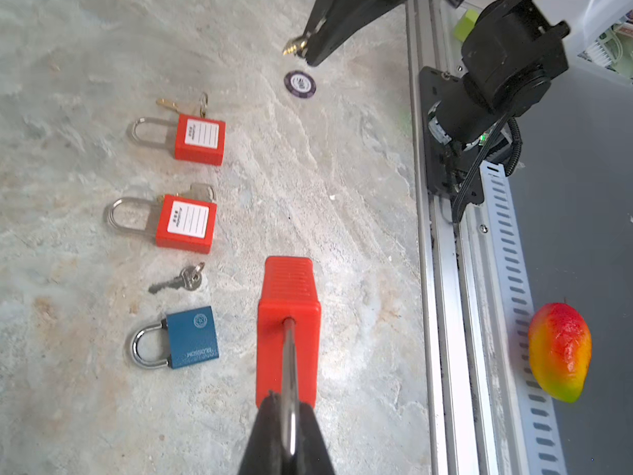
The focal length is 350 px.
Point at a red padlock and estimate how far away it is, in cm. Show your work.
Position in the image: (187, 219)
Endpoints: (109, 204), (214, 220)
Span in the image = sqrt((214 - 109)^2 + (220 - 204)^2) = 106 px
Physical span ≈ 9.2 cm
Depth = focal length * physical span / span in the image = 350 * 9.2 / 106 = 30.4 cm
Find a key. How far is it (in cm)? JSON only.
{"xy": [190, 277], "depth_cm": 29.0}
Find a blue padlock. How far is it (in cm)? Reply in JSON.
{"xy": [190, 327], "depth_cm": 26.3}
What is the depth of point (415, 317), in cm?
33.4
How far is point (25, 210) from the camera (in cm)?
28.1
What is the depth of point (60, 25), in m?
0.369
